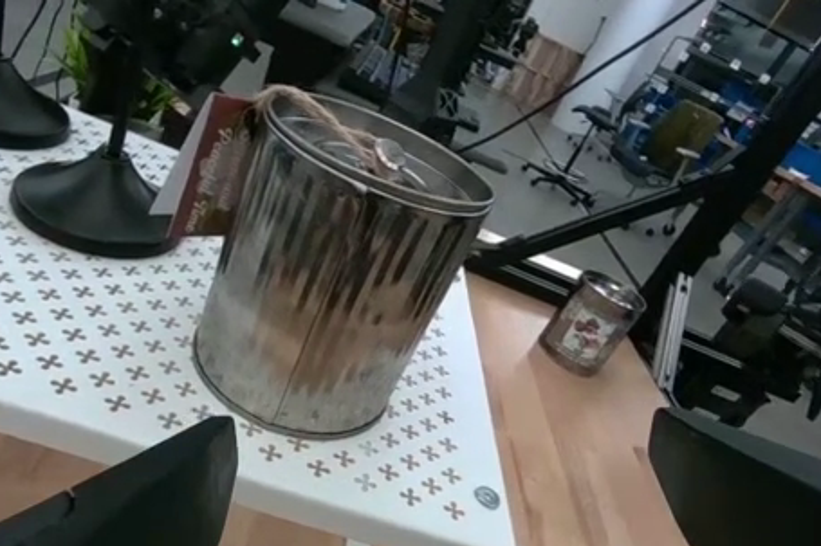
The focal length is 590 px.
how much do i slide the jaws over and up or down so they're lined up on the tag seen at (202, 188)
(Unit: millimetres) 69 to the left, 35 up
How much farther forward along the gripper's pointing direction is the tag seen at (202, 188) than the fingertips (millimetres)? Number only. 95
